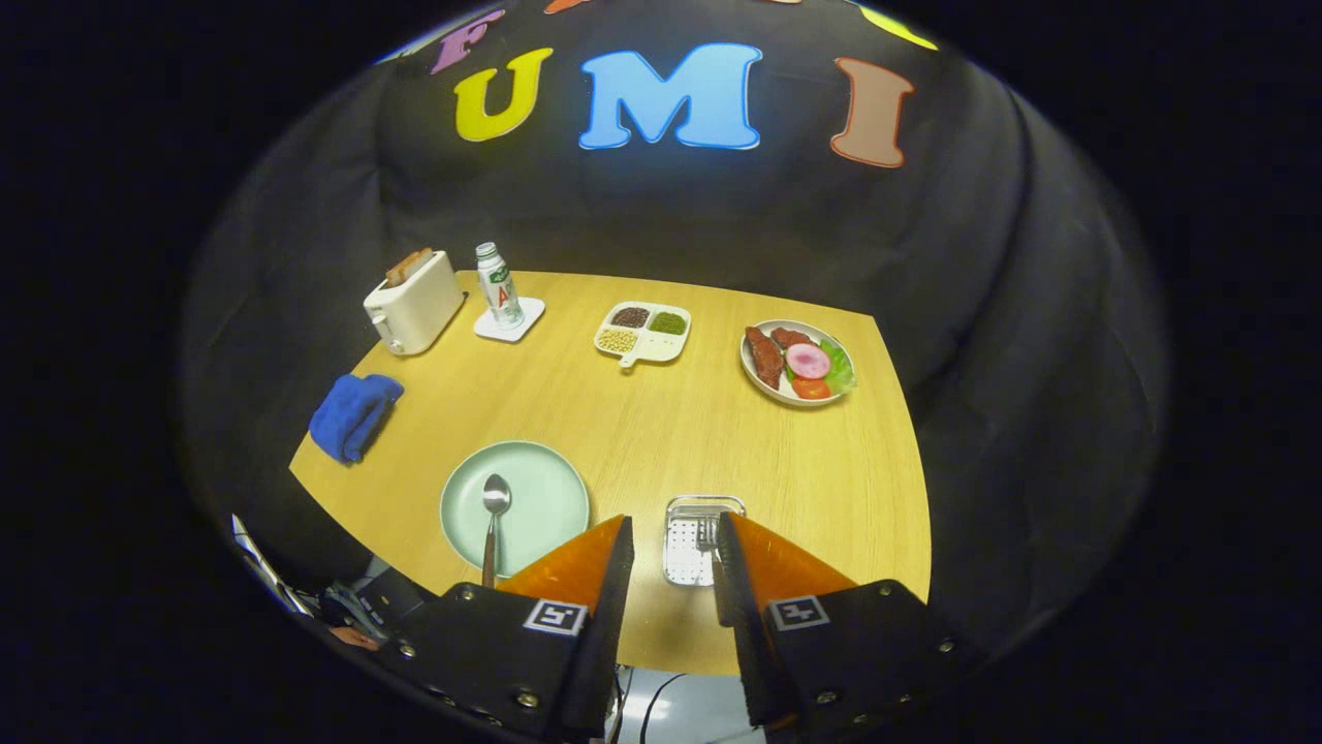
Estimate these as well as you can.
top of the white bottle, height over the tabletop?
It reaches 19.7 centimetres.
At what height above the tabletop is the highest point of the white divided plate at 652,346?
Its top is 1.7 centimetres up.
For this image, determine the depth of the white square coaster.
Around 60.9 centimetres.
